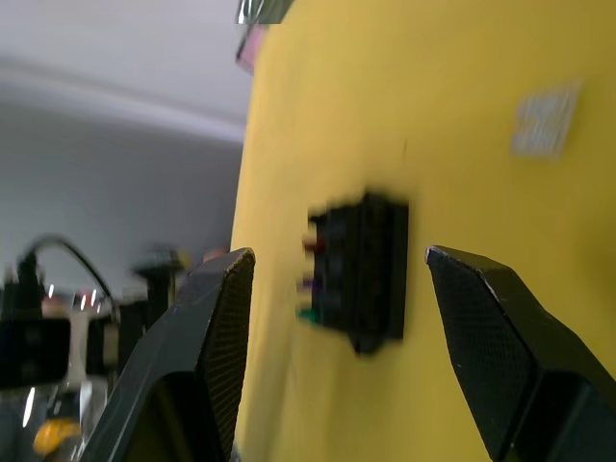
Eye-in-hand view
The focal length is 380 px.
Which is closer: the spot at (562, 346), the spot at (331, 423)?
Answer: the spot at (562, 346)
Is the spot at (384, 372) more than 2.9 inches from where the picture was taken?
Answer: yes
Find the depth of the spot at (231, 267). No need to be exact.
Answer: approximately 3 inches
Along the viewing direction, how far away is the spot at (357, 327)? No need to be exact.
Answer: approximately 6 inches
Give me the range from the camera to the spot at (503, 283). No need to be exact.
Answer: approximately 3 inches
How much distance separates the camera from the spot at (372, 234)? No need to be exact.
Answer: approximately 7 inches
distance from the spot at (562, 346) to the spot at (384, 372)? No need to be exact.
Answer: approximately 5 inches
What is the direct line distance between the spot at (331, 423) and the spot at (357, 327)? No need to be exact.
Answer: approximately 3 inches
